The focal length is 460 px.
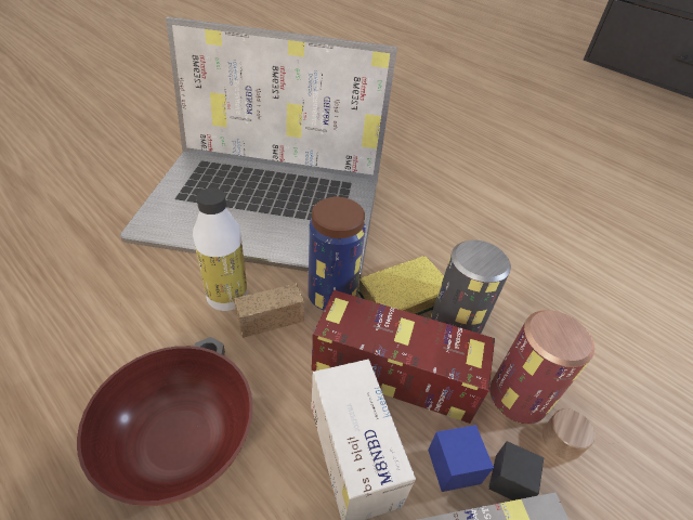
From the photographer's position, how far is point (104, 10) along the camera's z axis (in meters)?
1.309

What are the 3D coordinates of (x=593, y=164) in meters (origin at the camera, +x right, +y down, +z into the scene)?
(0.488, -0.189, 0.902)

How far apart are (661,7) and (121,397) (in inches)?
56.11

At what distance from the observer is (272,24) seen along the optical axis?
132.8cm

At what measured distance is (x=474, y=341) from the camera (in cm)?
48.6

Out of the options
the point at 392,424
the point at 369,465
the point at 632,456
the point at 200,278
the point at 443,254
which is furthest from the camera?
the point at 443,254

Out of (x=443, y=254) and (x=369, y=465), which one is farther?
(x=443, y=254)

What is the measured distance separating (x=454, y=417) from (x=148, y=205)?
1.734 ft

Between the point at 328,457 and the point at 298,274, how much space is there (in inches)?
10.45

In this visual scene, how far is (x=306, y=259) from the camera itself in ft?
2.096

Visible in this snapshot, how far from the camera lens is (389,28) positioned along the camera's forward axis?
137.5 centimetres

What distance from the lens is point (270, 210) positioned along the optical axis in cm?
70.9

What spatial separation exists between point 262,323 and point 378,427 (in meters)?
0.204

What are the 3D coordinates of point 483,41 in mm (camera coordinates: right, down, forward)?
(406, -646, 1355)

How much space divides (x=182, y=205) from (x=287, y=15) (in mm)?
956

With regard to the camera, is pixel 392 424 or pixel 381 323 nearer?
pixel 392 424

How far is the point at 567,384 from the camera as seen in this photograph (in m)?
0.442

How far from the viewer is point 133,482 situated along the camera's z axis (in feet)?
1.362

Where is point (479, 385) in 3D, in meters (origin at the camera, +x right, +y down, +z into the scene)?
(0.130, 0.123, 0.449)

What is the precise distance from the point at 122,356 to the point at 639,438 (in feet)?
1.907

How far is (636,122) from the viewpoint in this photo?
1.046 m

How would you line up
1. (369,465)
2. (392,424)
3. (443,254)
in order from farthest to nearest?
(443,254), (392,424), (369,465)

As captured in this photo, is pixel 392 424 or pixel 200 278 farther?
pixel 200 278
